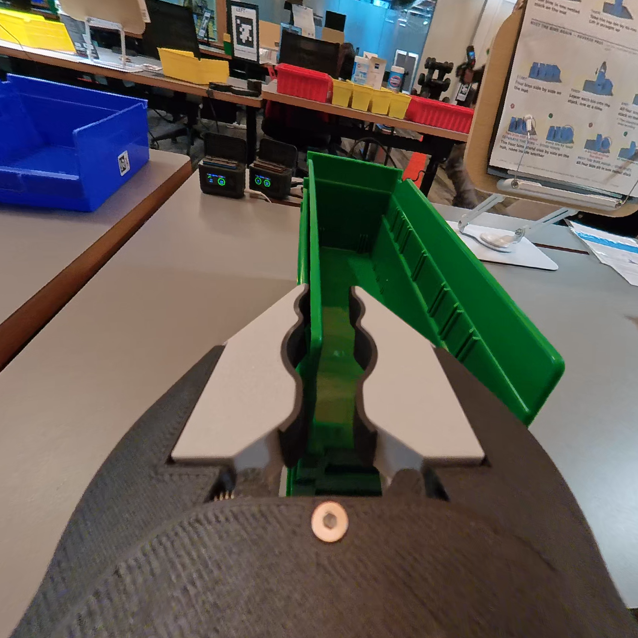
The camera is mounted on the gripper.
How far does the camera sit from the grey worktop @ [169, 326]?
312 mm

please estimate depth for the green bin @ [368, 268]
346 mm

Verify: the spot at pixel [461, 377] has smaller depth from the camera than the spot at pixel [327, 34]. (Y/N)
Y

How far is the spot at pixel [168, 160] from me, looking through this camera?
648 mm

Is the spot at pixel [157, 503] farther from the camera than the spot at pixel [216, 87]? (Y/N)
N

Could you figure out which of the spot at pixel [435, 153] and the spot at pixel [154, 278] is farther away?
The spot at pixel [435, 153]

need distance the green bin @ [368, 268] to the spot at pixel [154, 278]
251 mm

